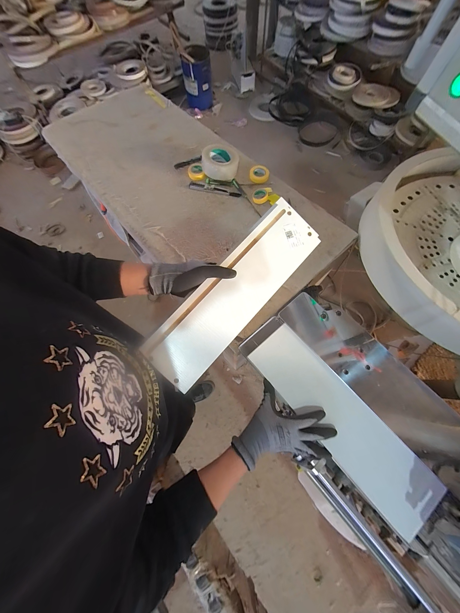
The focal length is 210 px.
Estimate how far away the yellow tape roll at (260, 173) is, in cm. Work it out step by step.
Edge pixels: (249, 174), (269, 174)
Actual size across the line of sight ≈ 7.1 cm
Apparent size = 269 - 249 = 20 px
Depth = focal length × actual size / apparent size = 210 × 7.1 / 20 = 74.5 cm
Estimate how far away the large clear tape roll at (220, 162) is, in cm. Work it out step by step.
Edge pixels: (220, 144), (220, 181)
Actual size across the line of sight ≈ 12.8 cm
Apparent size = 181 - 144 = 37 px
Depth = focal length × actual size / apparent size = 210 × 12.8 / 37 = 72.6 cm
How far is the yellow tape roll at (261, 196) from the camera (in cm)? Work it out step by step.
Edge pixels: (252, 193), (272, 193)
Actual size across the line of sight ≈ 6.5 cm
Apparent size = 272 - 252 = 20 px
Depth = focal length × actual size / apparent size = 210 × 6.5 / 20 = 68.2 cm
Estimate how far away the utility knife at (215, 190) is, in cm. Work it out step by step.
Edge pixels: (188, 184), (241, 193)
Actual size across the line of sight ≈ 18.2 cm
Apparent size = √((241 - 188)² + (193 - 184)²) = 54 px
Depth = focal length × actual size / apparent size = 210 × 18.2 / 54 = 70.8 cm
